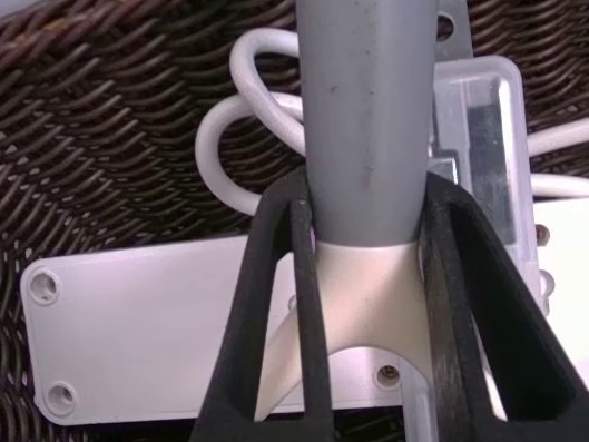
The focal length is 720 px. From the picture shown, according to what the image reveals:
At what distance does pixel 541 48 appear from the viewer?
0.810 feet

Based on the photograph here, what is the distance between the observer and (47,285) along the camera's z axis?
8.24 inches

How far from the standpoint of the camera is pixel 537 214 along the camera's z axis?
0.608 ft

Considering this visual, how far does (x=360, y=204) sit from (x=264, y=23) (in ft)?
0.341

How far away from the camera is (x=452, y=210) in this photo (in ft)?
0.385

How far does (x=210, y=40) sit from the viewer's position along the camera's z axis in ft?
0.670

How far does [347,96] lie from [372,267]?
0.100 feet

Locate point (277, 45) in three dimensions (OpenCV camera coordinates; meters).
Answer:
(-0.005, -0.049, 0.199)

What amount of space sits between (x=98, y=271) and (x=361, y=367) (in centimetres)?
8.0

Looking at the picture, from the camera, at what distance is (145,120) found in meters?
0.226

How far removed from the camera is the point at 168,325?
0.663ft

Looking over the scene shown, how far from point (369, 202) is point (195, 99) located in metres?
0.120

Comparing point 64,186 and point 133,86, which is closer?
point 133,86

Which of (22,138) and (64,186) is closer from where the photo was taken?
(22,138)

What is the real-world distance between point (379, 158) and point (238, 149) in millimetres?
135

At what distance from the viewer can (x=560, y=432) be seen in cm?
7.8

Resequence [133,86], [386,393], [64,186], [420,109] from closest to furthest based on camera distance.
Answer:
[420,109]
[386,393]
[133,86]
[64,186]

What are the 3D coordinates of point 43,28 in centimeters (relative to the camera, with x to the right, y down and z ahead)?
(-6.7, -5.2, 19.3)

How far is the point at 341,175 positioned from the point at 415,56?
22 millimetres

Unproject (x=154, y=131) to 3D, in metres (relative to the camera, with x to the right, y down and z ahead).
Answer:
(-0.045, -0.029, 0.230)

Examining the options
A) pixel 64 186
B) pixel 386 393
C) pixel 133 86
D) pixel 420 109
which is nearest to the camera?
pixel 420 109

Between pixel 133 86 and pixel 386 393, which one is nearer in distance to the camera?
pixel 386 393

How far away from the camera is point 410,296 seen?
123 mm
